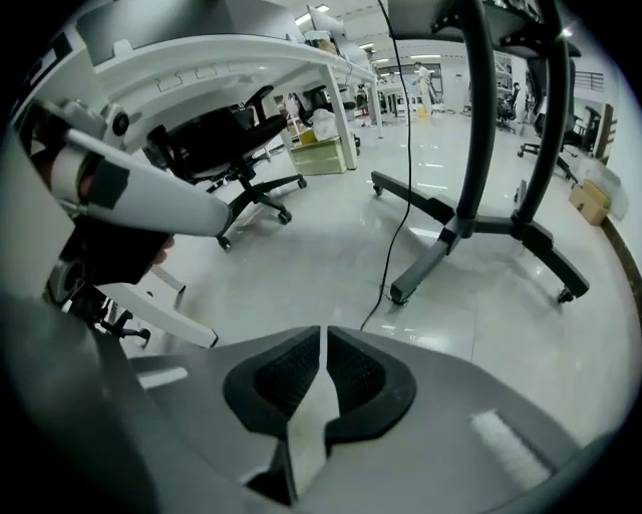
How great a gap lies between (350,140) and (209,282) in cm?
111.3

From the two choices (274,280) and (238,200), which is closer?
(274,280)

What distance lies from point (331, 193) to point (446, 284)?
683 millimetres

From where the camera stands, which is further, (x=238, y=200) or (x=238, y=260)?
(x=238, y=200)

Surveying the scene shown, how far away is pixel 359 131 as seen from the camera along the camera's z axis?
2167 mm

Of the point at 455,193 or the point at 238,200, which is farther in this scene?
the point at 238,200

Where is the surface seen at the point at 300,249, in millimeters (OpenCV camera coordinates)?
(-94, -17, 556)

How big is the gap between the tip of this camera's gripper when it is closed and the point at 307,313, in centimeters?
29.9

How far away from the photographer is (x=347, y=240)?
52.3 cm

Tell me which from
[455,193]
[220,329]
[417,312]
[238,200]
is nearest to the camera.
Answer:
[417,312]

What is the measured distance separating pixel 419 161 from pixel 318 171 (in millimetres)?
723

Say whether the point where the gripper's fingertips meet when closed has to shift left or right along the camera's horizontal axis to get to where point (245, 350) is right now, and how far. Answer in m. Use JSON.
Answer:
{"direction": "left", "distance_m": 0.031}

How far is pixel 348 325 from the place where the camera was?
334mm

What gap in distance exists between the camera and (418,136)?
4.347 ft

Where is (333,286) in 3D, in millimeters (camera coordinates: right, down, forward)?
(23, 92, 418)

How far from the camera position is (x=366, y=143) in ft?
4.648

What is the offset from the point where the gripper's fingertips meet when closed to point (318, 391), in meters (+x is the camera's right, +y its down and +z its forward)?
(-0.008, 0.237, 0.146)

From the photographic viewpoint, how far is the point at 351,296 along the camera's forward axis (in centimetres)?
38.4

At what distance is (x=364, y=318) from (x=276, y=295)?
10.63 inches

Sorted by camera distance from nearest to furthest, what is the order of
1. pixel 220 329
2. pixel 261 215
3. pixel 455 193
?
pixel 220 329 < pixel 455 193 < pixel 261 215

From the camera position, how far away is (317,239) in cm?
56.6

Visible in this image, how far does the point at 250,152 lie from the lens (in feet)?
1.633

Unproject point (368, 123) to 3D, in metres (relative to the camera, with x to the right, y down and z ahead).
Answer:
(0.868, -2.624, 2.415)

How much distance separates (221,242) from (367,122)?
342.8 cm

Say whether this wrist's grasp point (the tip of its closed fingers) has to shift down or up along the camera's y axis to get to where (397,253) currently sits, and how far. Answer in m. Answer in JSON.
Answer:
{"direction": "up", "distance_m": 0.054}

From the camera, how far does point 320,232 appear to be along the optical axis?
0.591 meters

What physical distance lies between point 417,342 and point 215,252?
96.2 cm
